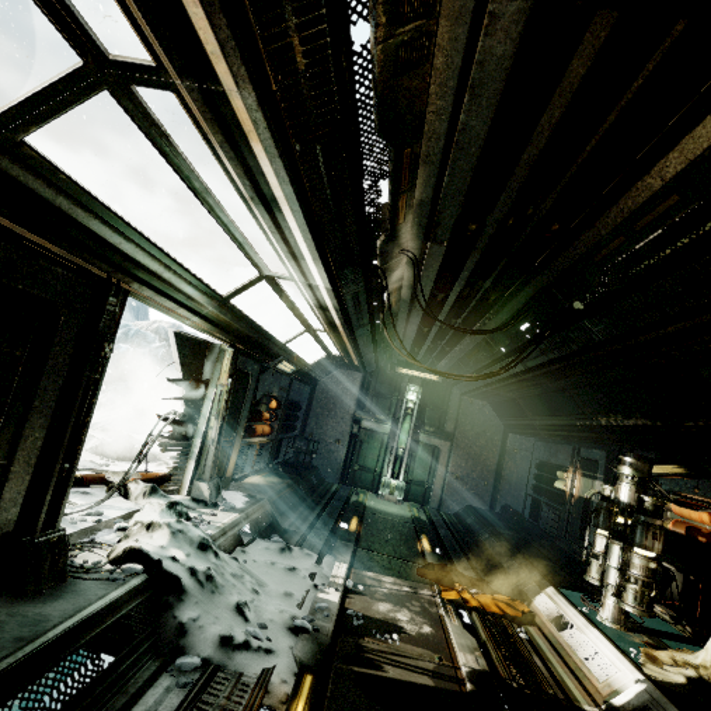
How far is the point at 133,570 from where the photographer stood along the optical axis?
14.7ft

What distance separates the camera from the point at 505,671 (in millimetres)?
5350

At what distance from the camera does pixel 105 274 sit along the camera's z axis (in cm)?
414

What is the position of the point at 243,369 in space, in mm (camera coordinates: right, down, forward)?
(-2169, 266, 8642)

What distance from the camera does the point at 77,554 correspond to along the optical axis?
4619 millimetres

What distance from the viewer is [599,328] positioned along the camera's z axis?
5.55 meters

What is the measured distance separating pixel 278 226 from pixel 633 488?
6337mm

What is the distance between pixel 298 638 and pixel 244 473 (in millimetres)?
6148

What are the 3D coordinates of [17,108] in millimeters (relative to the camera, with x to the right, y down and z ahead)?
(-1875, -1369, 2429)

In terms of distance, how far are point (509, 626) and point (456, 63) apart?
7238 millimetres

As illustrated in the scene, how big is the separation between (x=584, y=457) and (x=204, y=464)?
31.3ft

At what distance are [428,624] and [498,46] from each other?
21.4 ft

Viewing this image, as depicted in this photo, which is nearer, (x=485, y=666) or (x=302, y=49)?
(x=302, y=49)

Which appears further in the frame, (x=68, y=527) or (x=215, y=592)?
(x=68, y=527)

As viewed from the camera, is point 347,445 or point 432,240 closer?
point 432,240

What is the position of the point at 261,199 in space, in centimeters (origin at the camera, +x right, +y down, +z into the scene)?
(-80, -132, 375)

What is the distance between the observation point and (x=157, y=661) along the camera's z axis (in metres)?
4.00

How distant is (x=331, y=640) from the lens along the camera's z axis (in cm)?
512

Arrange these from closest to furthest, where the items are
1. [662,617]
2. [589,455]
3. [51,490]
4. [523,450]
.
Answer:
[51,490], [662,617], [589,455], [523,450]

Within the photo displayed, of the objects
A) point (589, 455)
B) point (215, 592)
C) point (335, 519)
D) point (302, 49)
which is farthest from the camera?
point (589, 455)

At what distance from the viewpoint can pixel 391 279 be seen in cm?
674

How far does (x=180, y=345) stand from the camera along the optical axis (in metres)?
7.53

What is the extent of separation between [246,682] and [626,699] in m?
4.11
